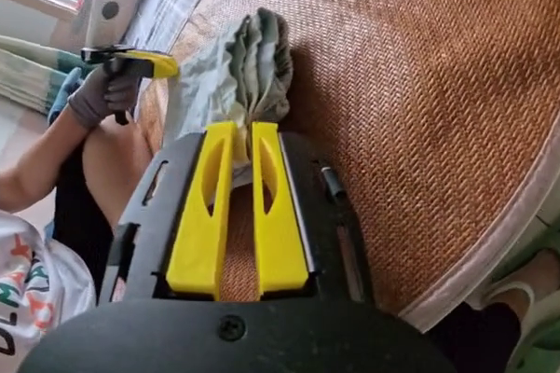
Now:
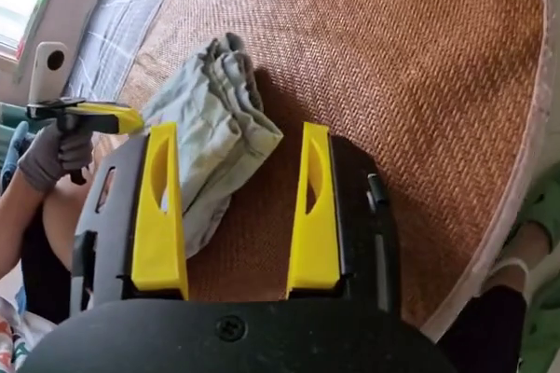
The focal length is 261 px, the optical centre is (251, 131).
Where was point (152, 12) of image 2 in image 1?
out of view
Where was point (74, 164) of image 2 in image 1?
[118, 105]
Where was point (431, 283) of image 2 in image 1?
[420, 272]
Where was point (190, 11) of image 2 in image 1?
out of view
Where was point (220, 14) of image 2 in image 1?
out of view
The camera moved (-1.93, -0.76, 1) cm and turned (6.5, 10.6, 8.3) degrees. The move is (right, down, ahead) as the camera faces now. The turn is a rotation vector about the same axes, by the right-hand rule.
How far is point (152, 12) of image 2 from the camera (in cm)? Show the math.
Same point in image 1: out of view, so can't triangulate
Depth by eye ≈ 60.4 cm
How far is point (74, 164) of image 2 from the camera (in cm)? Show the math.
Same point in image 1: (118, 105)
Lens distortion: too large to triangulate
Depth by eye ≈ 33.9 cm
